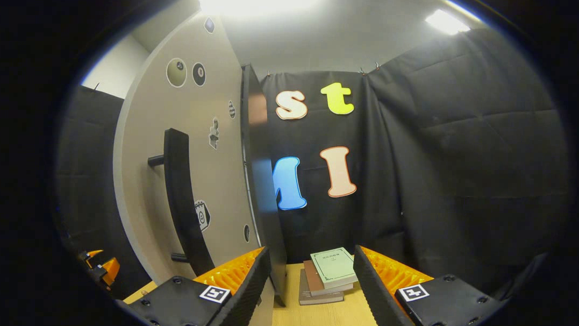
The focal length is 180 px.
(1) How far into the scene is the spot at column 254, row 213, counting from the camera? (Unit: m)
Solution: It's roughly 0.397 m from the lens.
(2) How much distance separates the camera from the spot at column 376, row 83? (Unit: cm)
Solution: The depth is 88.3 cm.
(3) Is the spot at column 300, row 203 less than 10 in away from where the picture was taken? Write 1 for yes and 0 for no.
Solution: 0
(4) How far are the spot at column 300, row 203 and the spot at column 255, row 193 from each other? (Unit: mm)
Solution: It comes to 502 mm.
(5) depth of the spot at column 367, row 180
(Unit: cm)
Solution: I'd estimate 87.7 cm.
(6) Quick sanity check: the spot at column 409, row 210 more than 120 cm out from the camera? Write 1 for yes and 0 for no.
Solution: 0
